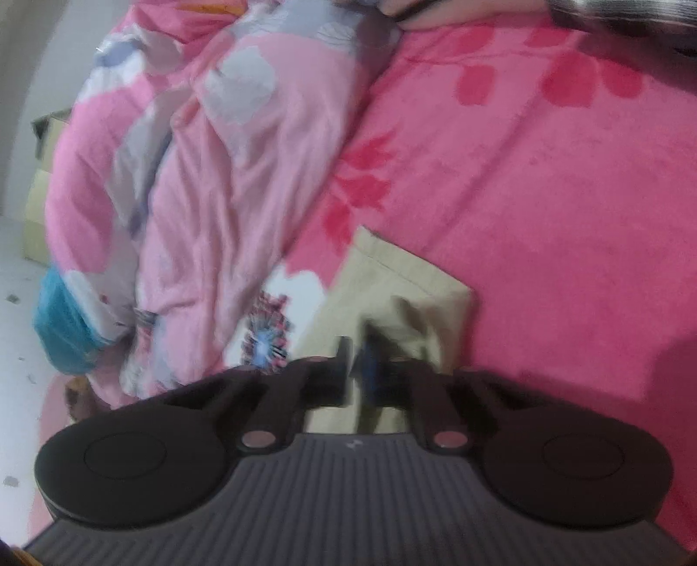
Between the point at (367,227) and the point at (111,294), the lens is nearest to the point at (367,227).
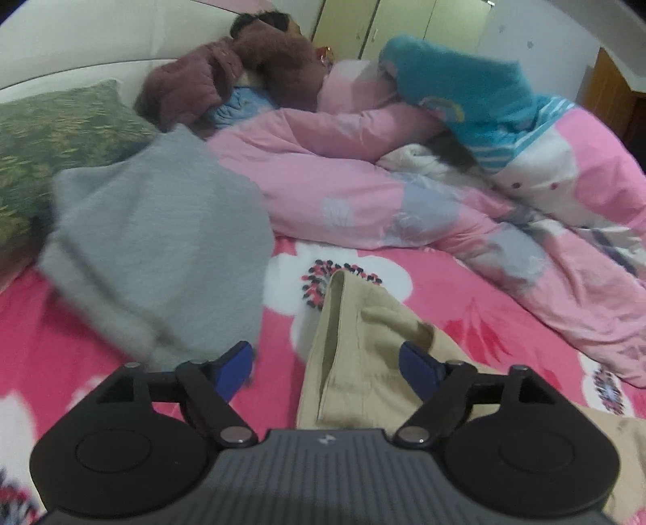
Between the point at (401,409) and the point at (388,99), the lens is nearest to the point at (401,409).
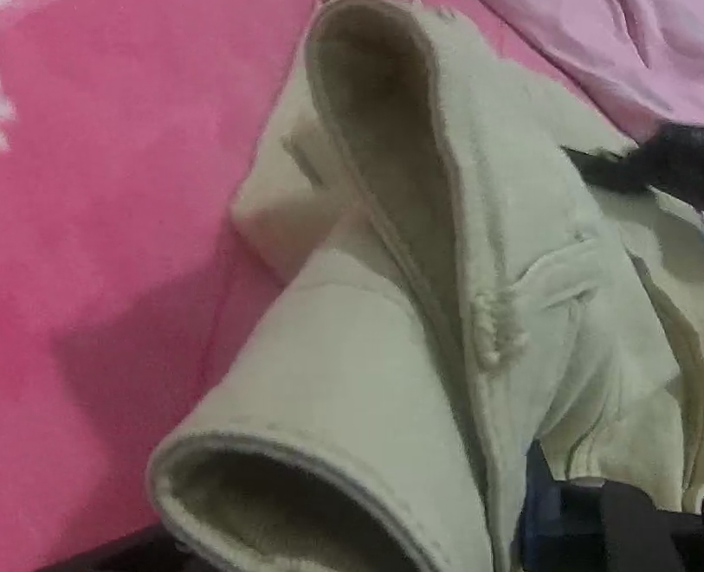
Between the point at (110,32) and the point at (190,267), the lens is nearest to the point at (190,267).
